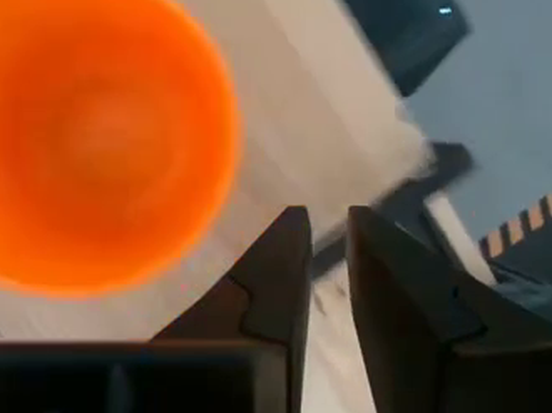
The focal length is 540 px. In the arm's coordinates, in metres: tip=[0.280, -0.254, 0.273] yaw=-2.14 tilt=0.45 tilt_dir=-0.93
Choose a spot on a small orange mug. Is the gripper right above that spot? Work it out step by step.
Small orange mug: pixel (64, 129)
Spot straight below the gripper: (260, 195)
Error right in the image ≈ -0.068 m
Error up in the image ≈ 0.024 m
Image right, in the arm's axes = (cos(yaw), sin(yaw)) = (cos(-2.14), sin(-2.14)) = (-0.539, -0.842)
Image up, in the arm's axes = (-sin(yaw), cos(yaw)) = (0.842, -0.539)
Move = error right × image right + error up × image up = -0.068 × (-0.539, -0.842) + 0.024 × (0.842, -0.539) = (0.057, 0.044) m
Goal = tip + move = (0.280, -0.254) + (0.057, 0.044) = (0.337, -0.210) m
Distance to move = √(0.057² + 0.044²) = 0.072 m
Lined up (within 0.02 m)? 0.072 ≥ 0.02, so no
